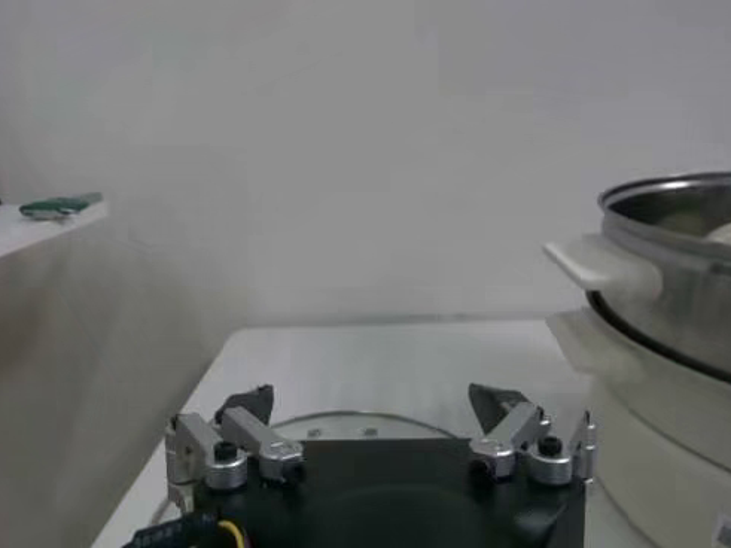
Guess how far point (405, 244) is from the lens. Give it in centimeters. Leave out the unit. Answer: 67.7
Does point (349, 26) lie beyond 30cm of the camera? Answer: Yep.
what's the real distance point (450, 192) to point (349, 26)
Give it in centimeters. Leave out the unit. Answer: 24.2
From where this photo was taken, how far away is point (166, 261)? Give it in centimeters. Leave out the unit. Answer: 70.7
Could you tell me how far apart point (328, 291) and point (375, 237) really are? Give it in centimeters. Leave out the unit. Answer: 10.5
